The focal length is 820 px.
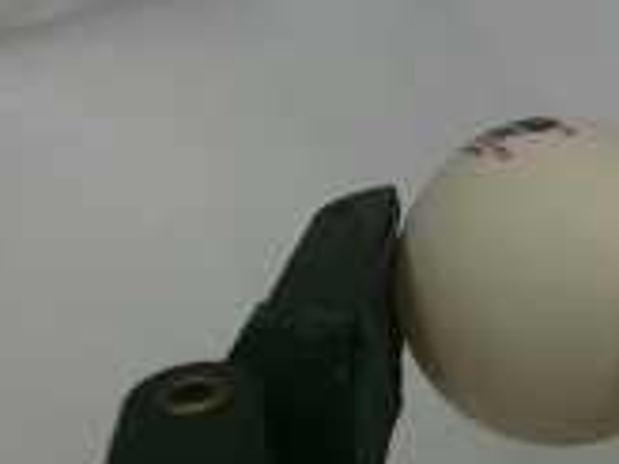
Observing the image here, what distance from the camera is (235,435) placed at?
65 mm

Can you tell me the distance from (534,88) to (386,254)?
0.151 m

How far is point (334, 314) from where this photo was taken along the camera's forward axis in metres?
0.072

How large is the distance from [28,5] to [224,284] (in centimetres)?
9.7

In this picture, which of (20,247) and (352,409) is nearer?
(352,409)

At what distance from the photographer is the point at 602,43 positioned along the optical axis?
0.742 feet

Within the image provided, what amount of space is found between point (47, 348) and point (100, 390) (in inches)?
0.60

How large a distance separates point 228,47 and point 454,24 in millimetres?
63

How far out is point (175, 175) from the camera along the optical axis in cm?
21.2

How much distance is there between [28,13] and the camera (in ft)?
0.767

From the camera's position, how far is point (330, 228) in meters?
0.090

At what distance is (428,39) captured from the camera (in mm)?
228

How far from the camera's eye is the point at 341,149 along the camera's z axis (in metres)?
0.214

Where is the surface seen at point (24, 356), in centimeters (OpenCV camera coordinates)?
(-5.9, 2.7, 19.4)

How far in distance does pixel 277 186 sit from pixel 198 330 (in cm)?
4.0

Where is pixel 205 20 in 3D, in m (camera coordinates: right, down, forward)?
(-0.027, -0.057, 0.232)

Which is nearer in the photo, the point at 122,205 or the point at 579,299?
the point at 579,299

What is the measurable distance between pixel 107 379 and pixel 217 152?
60mm

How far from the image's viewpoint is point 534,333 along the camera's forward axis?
0.072 meters

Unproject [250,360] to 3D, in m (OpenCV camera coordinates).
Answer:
(-0.005, 0.011, 0.073)
